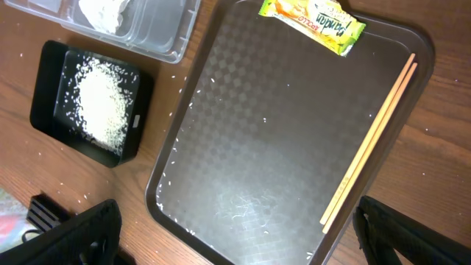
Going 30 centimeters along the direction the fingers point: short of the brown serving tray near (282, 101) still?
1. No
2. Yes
1.
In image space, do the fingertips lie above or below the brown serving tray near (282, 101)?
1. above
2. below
2.
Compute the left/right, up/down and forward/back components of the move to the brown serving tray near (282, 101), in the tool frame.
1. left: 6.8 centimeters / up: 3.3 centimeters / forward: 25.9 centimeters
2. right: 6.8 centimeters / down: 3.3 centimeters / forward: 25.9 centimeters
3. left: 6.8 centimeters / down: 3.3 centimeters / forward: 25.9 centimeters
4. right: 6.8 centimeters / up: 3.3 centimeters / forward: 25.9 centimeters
2.
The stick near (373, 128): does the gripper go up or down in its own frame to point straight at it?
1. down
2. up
1.
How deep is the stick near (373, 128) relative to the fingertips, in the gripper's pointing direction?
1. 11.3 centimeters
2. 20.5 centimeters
2.
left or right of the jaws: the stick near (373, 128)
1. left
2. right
2.
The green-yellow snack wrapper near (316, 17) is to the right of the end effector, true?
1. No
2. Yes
2.
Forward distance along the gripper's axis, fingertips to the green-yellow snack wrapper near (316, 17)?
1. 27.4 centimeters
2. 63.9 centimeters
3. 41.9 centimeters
1.
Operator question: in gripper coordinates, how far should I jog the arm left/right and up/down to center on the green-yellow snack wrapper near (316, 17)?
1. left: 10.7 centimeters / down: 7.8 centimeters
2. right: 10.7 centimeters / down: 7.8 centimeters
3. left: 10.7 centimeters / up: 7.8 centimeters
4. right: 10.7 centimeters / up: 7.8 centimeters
4.
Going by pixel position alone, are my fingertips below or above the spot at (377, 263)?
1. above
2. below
1.
